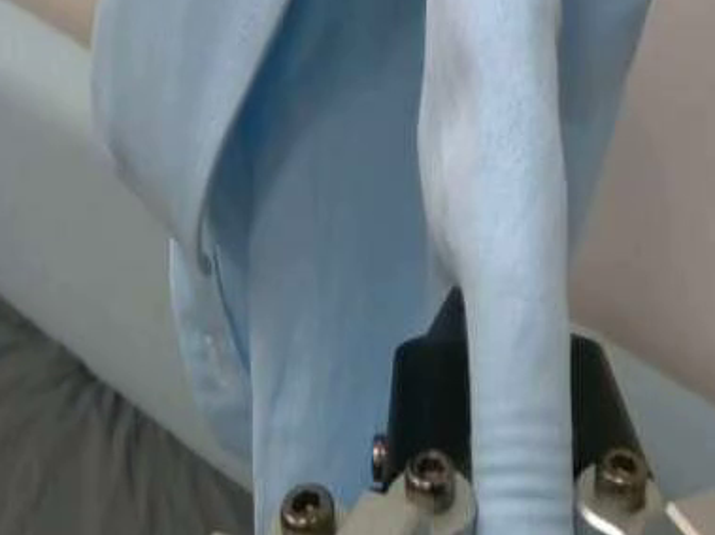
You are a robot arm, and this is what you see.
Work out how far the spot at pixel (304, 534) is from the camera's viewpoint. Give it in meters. Somewhere near 0.088 m.
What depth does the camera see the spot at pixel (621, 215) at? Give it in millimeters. 592 mm from the camera.
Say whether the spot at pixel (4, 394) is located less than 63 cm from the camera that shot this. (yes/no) No
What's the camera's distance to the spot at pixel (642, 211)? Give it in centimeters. Maybe 57.8 cm.
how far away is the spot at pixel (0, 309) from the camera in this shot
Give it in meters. I'd estimate 0.951 m.
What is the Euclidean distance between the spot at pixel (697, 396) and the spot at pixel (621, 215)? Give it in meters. About 0.170 m, straight-line.
